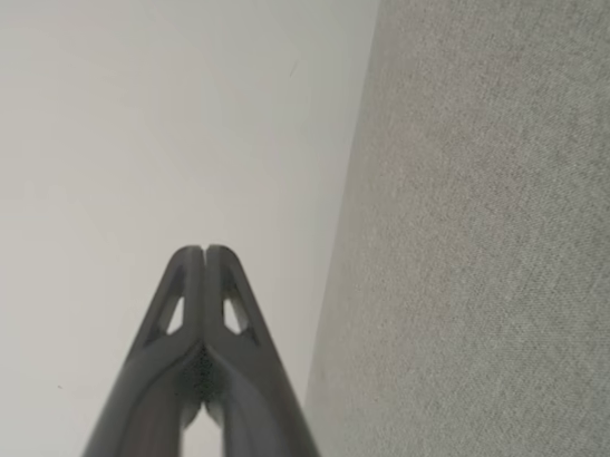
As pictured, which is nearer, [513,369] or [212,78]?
[513,369]

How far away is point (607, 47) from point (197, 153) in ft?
1.675

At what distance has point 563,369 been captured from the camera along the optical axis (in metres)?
0.198

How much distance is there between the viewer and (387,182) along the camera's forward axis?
33.0cm

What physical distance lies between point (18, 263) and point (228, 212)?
27.2cm

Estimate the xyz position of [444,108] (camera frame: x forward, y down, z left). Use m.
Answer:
(0.262, -0.055, -0.063)

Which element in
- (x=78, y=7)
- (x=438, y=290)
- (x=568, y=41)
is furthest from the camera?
(x=78, y=7)

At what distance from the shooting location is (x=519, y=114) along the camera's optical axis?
0.691 ft

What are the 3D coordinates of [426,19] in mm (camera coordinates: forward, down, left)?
(280, -105, -61)

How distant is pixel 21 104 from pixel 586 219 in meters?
0.552

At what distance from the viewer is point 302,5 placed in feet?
1.846

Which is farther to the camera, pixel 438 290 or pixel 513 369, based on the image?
pixel 438 290

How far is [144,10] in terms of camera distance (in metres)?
0.533

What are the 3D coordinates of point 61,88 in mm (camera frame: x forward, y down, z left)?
(555, -151, 262)

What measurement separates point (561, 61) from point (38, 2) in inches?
19.68

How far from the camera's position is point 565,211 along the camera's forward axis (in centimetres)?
19.1

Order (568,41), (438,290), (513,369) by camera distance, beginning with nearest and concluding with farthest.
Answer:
1. (568,41)
2. (513,369)
3. (438,290)

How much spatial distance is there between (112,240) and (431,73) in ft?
1.606

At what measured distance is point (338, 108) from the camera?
64.1 cm

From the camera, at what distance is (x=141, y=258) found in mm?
683

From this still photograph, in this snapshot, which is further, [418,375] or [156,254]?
[156,254]

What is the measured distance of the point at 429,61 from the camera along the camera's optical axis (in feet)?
0.900

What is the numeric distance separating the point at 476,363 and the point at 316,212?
0.473 m
